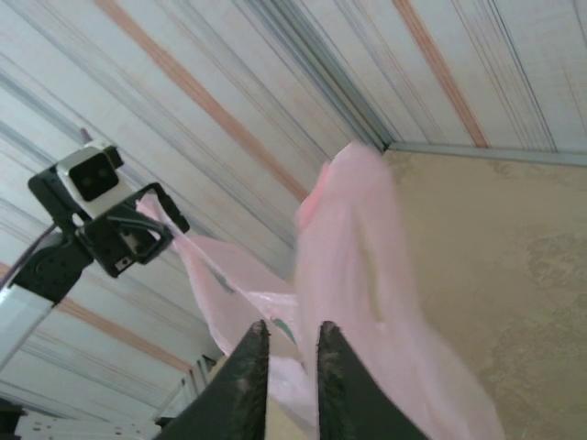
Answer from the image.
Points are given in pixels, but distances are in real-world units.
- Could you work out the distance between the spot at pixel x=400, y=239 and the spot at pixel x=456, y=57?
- Around 32.2 centimeters.
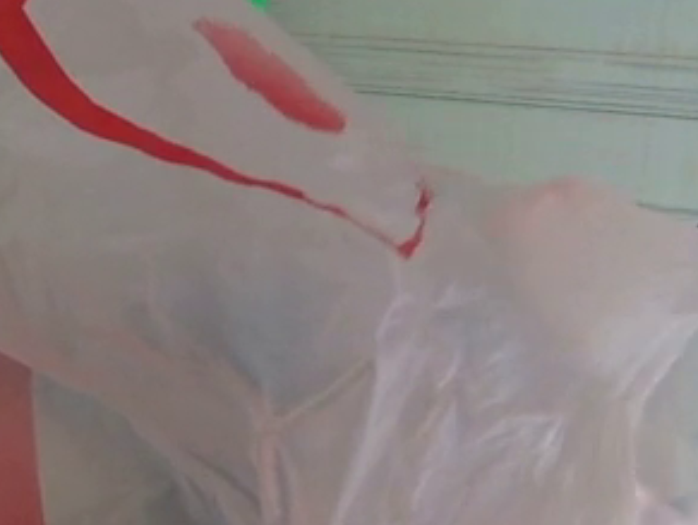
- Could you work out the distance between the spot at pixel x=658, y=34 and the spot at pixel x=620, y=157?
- Around 10.1 centimeters.
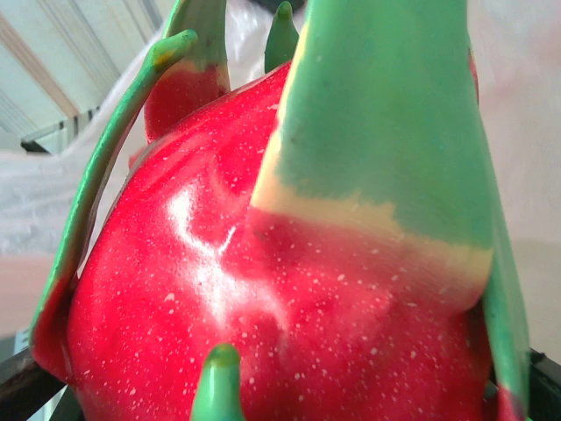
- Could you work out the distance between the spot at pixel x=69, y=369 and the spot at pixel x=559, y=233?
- Around 45.2 centimeters.
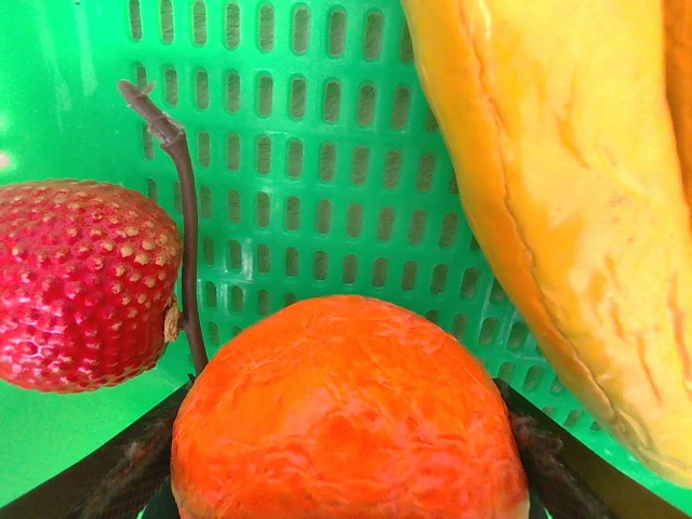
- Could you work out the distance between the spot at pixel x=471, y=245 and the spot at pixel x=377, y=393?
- Around 4.4 centimeters.
